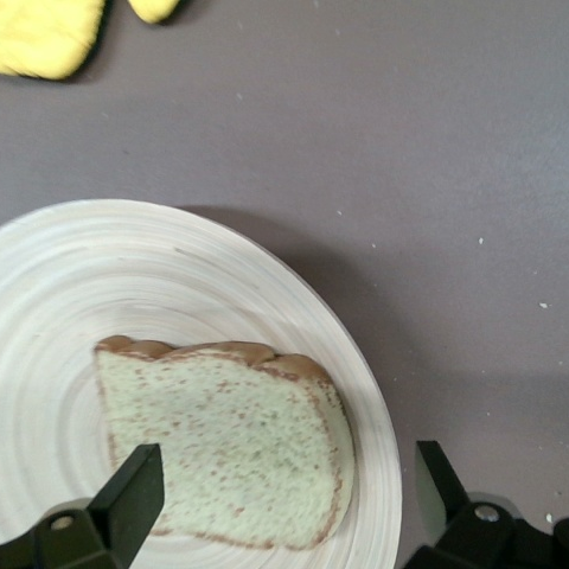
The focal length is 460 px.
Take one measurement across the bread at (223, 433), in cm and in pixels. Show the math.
Real size ≈ 10.4 cm
Opposite edges: (218, 539), (228, 343)
Apparent size = √((228 - 218)² + (539 - 343)²) = 196 px
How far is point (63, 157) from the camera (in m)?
0.28
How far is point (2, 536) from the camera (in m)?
0.29
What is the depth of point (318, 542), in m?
0.23
